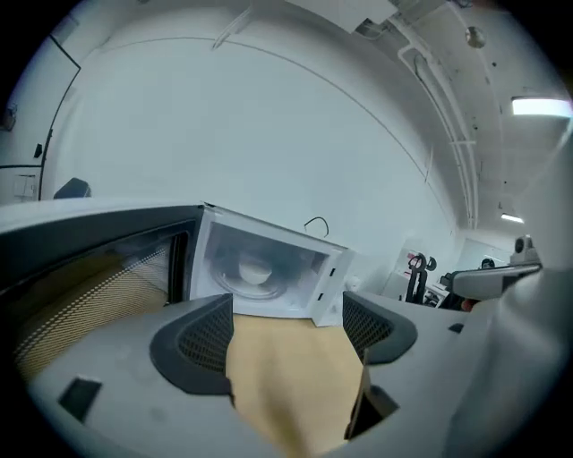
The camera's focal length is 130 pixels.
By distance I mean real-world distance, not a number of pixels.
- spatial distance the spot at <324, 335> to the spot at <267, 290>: 19.8 cm
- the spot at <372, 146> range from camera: 91.9 cm
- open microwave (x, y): <260, 277>
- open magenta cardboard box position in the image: Open magenta cardboard box not found
